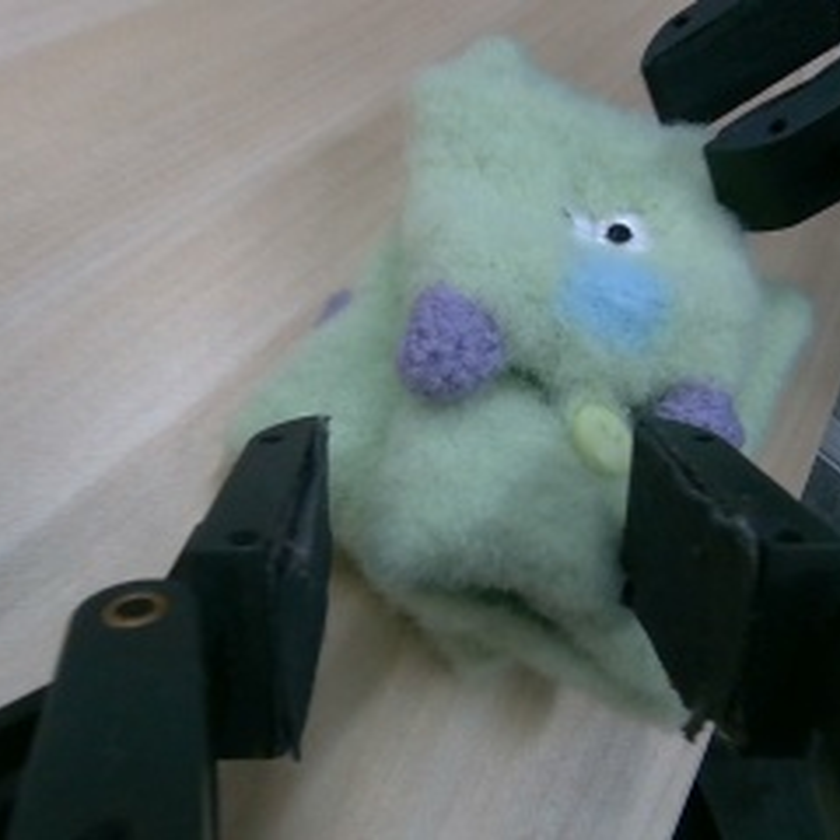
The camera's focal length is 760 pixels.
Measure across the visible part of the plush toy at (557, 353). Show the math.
Real size ≈ 10.0 cm
Edge pixels: (430, 635), (660, 128)
Size in pixels = √((660 - 430)² + (635 - 128)²) = 557 px
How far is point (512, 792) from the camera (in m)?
0.120
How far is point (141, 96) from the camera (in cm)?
16.2
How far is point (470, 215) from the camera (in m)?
0.117
